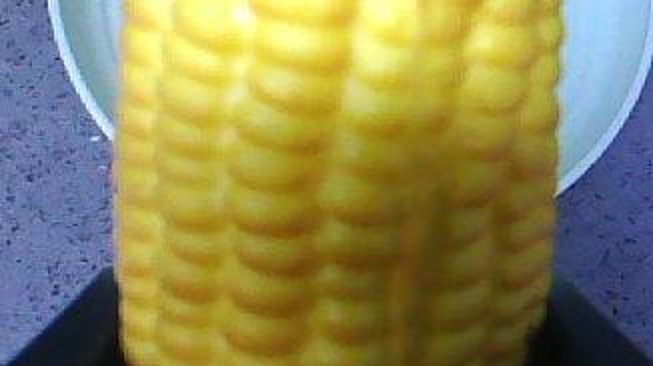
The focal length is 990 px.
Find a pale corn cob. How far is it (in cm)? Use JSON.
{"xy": [339, 153], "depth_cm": 8.4}
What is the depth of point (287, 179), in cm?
8.4
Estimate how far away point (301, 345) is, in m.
0.09
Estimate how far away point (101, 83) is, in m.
0.30
